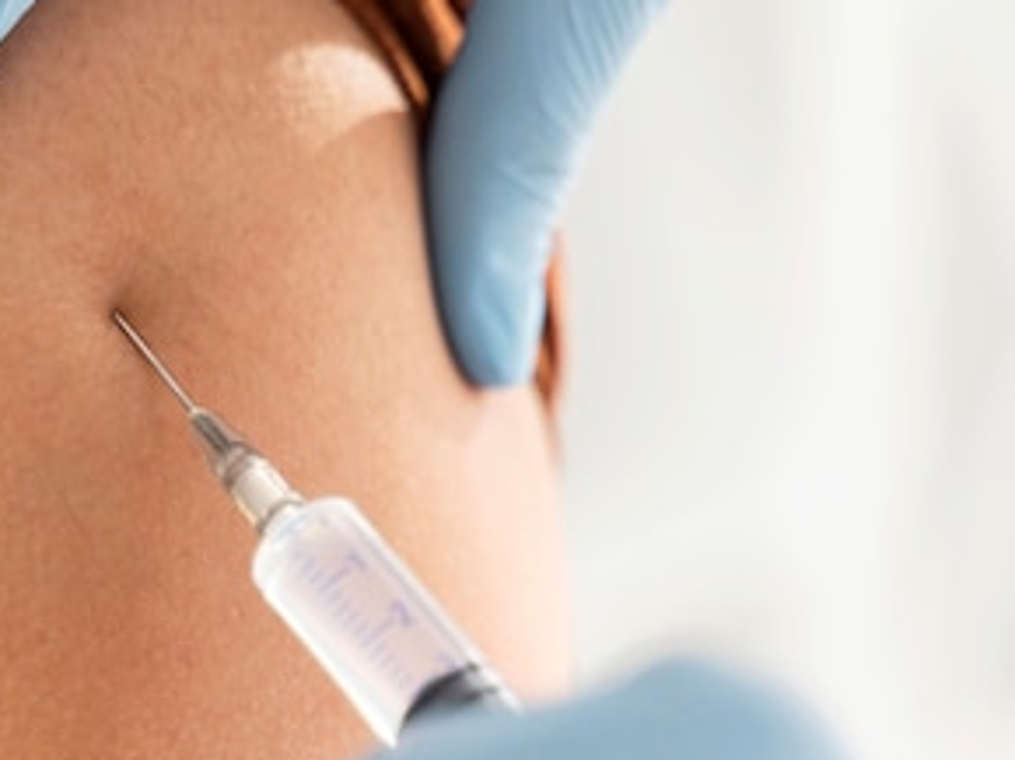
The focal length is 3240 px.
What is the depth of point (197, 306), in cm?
35.6
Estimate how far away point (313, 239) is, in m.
0.36
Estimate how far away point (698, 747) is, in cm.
27.4
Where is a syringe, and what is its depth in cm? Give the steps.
Location: (344, 586)
Edges: (113, 313), (453, 709)
Apparent size = √((453 − 113)² + (709 − 313)²) = 522 px
True size ≈ 5.2 cm
Depth = focal length × true size ÷ apparent size = 3240 × 5.2 ÷ 522 = 32.3 cm
